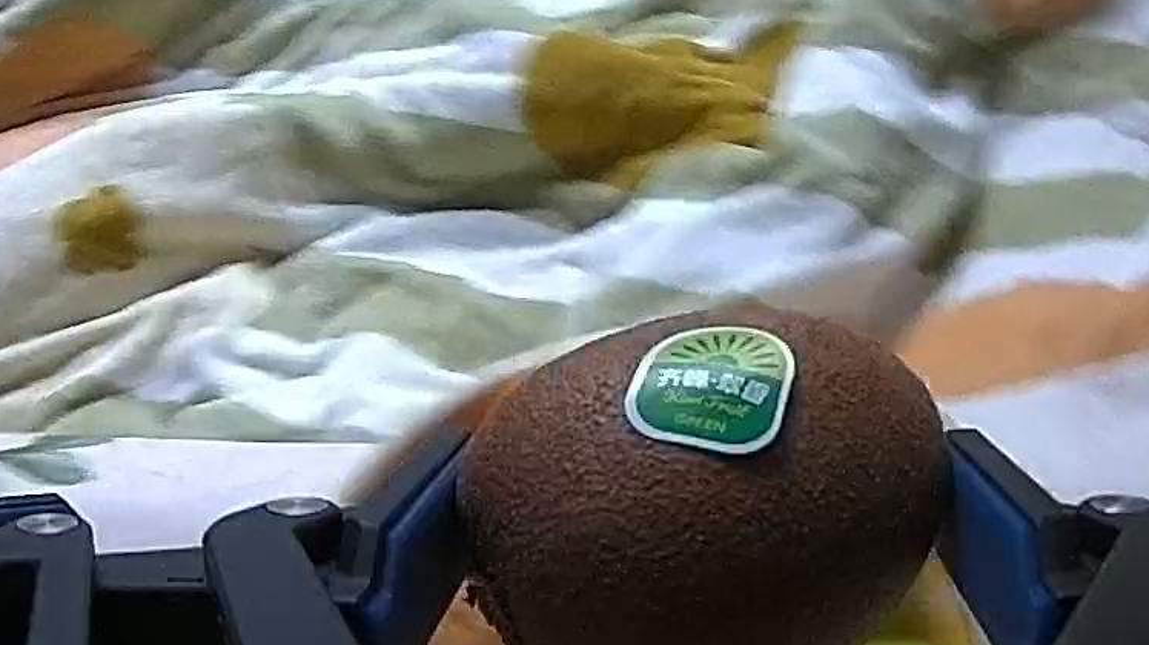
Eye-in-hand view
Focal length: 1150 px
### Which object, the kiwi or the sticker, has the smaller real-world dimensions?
sticker

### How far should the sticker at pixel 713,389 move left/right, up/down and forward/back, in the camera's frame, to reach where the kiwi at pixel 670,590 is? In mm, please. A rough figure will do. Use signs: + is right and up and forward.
-4, -19, -9

